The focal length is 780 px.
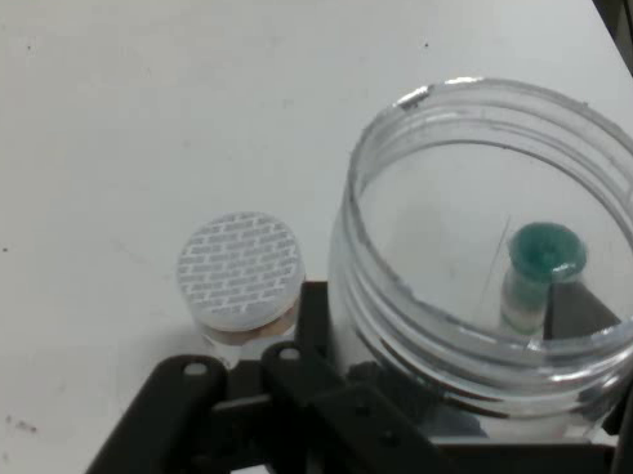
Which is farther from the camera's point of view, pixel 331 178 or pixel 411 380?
pixel 331 178

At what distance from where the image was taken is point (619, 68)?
23.78 inches

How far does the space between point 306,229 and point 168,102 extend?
7.43 inches

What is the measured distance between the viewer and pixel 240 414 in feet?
0.449

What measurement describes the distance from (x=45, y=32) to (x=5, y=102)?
0.310 feet

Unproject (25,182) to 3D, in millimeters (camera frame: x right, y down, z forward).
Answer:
(-229, -43, 616)

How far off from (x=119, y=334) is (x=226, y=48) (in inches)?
11.40

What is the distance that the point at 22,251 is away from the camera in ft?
1.877

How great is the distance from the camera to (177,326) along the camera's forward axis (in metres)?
0.515

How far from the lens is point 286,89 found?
64.2cm

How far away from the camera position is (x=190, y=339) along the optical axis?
0.507 m

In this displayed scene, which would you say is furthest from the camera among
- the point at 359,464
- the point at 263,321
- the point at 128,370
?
the point at 128,370

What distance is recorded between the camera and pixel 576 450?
4.71 inches

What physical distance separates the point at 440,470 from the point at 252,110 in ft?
1.810

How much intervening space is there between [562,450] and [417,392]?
33mm

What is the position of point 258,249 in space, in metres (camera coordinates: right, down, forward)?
(-0.029, 0.006, 0.395)

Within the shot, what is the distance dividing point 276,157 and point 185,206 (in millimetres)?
79

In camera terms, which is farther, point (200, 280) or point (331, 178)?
point (331, 178)

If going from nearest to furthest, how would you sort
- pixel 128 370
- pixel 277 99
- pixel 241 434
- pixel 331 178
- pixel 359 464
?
pixel 359 464, pixel 241 434, pixel 128 370, pixel 331 178, pixel 277 99

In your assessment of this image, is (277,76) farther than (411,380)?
Yes

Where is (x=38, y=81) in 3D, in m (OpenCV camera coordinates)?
(-0.245, -0.137, 0.689)

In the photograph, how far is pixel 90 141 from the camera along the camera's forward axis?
0.634 metres

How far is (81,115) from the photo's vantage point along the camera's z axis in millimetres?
655
